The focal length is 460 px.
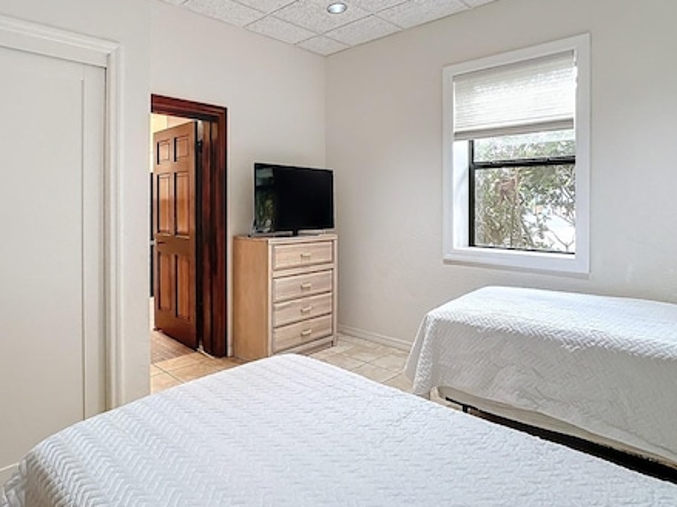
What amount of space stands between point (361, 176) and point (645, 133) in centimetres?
219

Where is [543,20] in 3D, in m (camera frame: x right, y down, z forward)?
(1.44, -1.65, 3.24)

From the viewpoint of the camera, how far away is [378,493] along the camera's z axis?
1012mm

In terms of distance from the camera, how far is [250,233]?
3994 mm

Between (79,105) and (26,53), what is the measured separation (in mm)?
301

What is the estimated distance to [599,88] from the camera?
3.08 meters

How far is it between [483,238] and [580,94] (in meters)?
1.27

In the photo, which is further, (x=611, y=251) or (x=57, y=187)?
(x=611, y=251)

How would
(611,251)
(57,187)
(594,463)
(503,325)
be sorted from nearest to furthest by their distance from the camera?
(594,463)
(57,187)
(503,325)
(611,251)

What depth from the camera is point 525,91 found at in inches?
135

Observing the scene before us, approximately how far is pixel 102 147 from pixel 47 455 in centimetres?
156

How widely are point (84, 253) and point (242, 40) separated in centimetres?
246

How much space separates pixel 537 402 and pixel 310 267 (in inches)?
82.5

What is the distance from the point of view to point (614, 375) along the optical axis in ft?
7.16

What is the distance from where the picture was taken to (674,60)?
2.82 metres

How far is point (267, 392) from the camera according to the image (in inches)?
58.3

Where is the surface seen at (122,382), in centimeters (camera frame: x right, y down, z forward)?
(-111, 66, 234)

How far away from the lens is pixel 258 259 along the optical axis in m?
3.69

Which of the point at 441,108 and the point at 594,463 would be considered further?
the point at 441,108

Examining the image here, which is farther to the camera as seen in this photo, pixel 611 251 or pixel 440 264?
pixel 440 264

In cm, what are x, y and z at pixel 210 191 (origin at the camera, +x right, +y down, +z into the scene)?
(-109, -52, 377)

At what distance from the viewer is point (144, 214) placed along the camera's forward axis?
236 cm

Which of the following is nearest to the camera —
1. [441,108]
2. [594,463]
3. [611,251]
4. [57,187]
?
[594,463]
